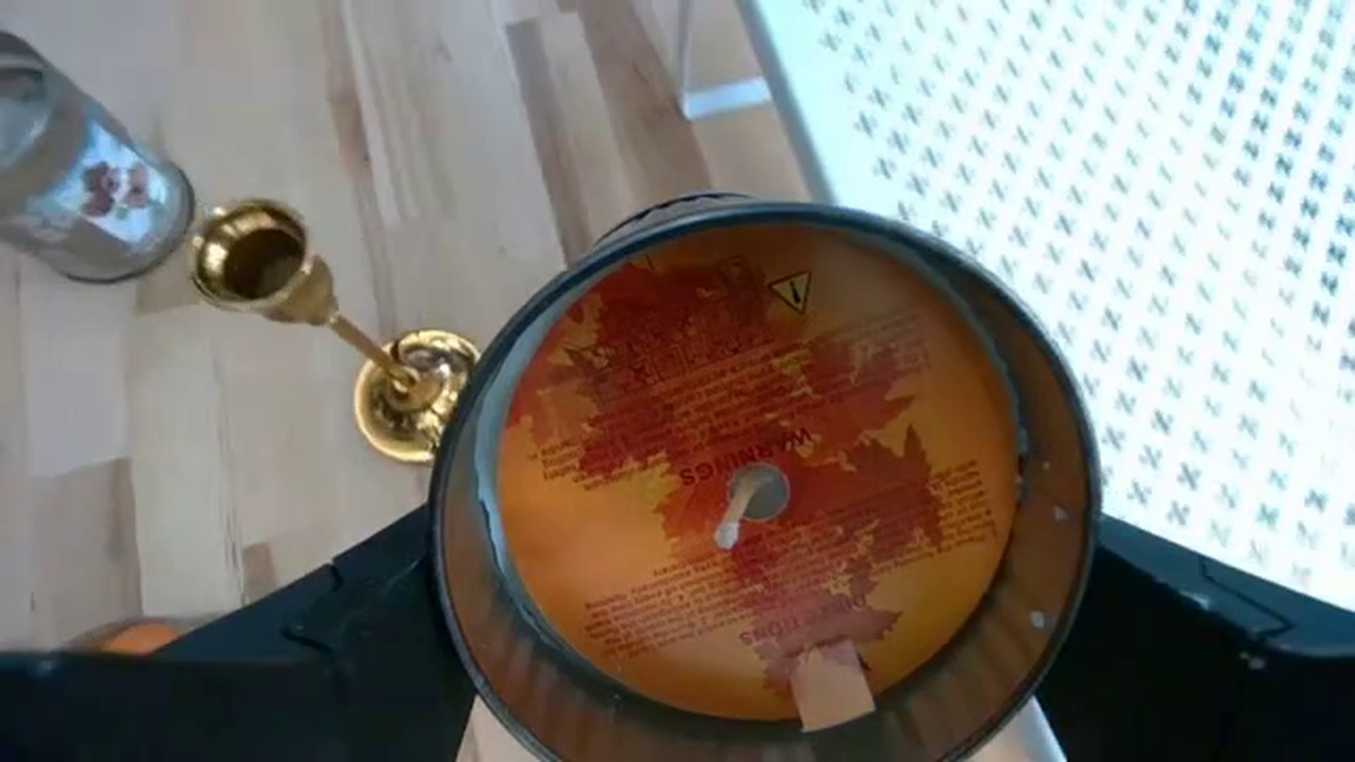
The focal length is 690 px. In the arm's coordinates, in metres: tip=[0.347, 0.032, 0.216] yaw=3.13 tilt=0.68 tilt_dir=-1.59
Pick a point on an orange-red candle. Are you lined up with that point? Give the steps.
Orange-red candle: at (765, 487)
Spot straight below the gripper: (758, 498)
Error right in the image ~ -0.002 m
Error up in the image ~ -0.002 m
Image right, in the arm's axes = (cos(yaw), sin(yaw)) = (cos(3.13), sin(3.13)) = (-1.000, 0.012)
Image up, in the arm's axes = (-sin(yaw), cos(yaw)) = (-0.012, -1.000)
Move = error right * image right + error up * image up = -0.002 * (-1.000, 0.012) + (-0.002) * (-0.012, -1.000) = (0.002, 0.002) m
Target = tip + move = (0.347, 0.032) + (0.002, 0.002) = (0.349, 0.034) m
Length of the move = sqrt(0.002**2 + 0.002**2) = 0.003 m
Lined up (within 0.02 m)? 0.003 < 0.02, so yes
